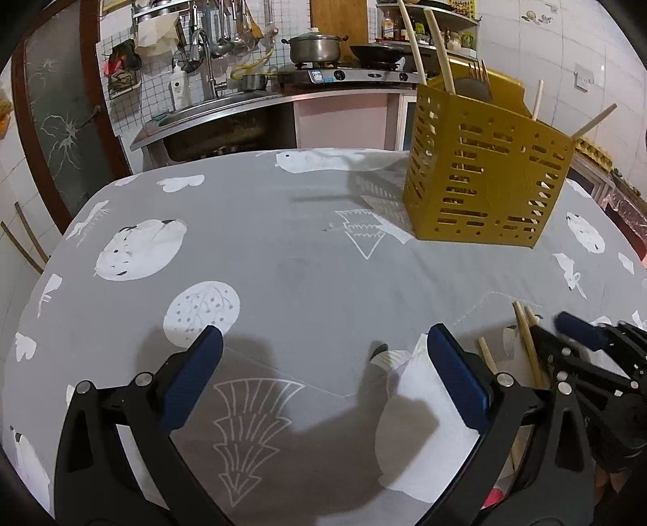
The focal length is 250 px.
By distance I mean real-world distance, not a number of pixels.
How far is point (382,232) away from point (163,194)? approximately 0.280 meters
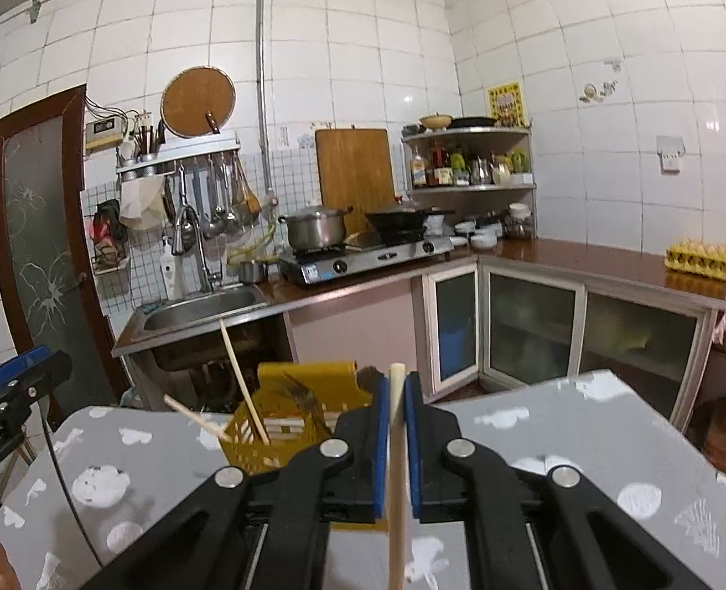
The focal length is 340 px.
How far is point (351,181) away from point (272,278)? approximately 0.668 meters
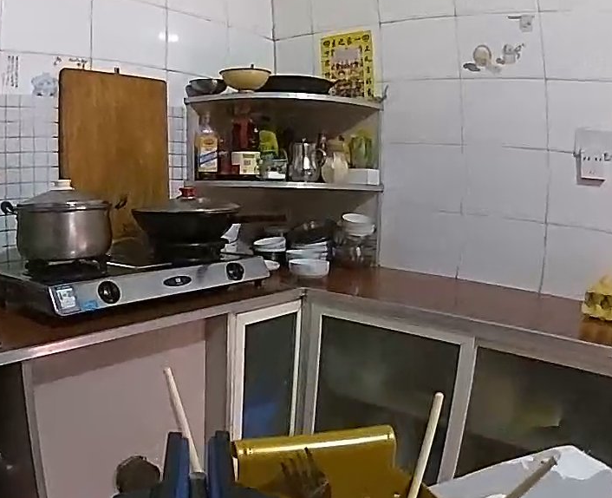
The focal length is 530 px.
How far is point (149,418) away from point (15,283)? approximately 0.478 meters
